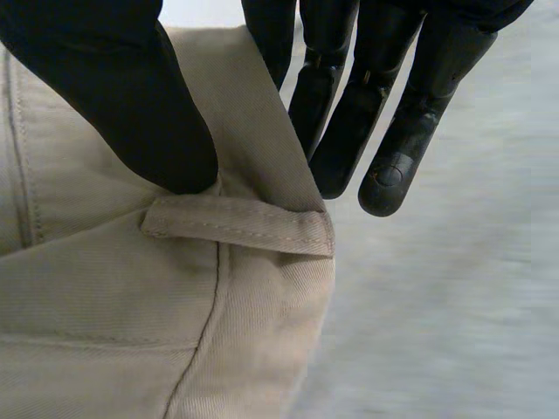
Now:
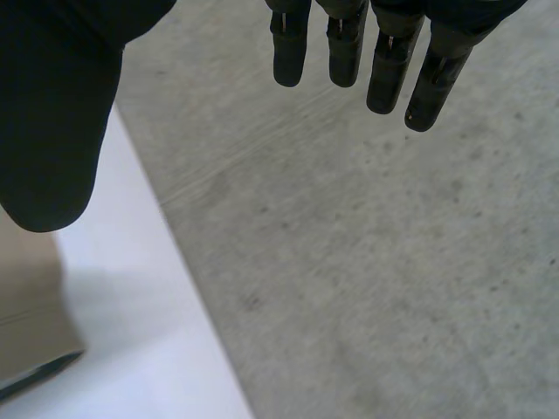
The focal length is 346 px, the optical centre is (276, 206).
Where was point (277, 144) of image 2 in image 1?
[395, 329]
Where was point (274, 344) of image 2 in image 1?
out of view
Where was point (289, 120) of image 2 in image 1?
[404, 300]
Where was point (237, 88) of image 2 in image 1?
[337, 267]
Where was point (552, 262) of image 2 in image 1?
out of view
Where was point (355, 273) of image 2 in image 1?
out of view
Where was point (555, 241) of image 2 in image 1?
out of view
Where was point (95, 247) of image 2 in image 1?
out of view
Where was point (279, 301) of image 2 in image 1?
out of view
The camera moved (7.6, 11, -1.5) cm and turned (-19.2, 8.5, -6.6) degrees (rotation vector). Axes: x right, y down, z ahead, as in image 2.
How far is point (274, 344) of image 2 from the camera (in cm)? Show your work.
Same point in image 1: out of view, so can't triangulate
Estimated depth ≈ 48.9 cm
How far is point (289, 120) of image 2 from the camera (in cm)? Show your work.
Same point in image 1: (404, 300)
Lens distortion: small
With the camera's turn undone = (404, 300) rotated by (19.2, -8.5, 6.6) degrees = (340, 191)
Shift in y = 191 - 120 = 71 px
Pixels from centre = 191 - 206 = -15 px
Depth = (focal length × move down - pixels from centre × move ahead) / shift = (346 × 11 - (-15) × (-1.5)) / 71 = (3806 - 22.5) / 71 = 3783.5 / 71 = 53.3 cm
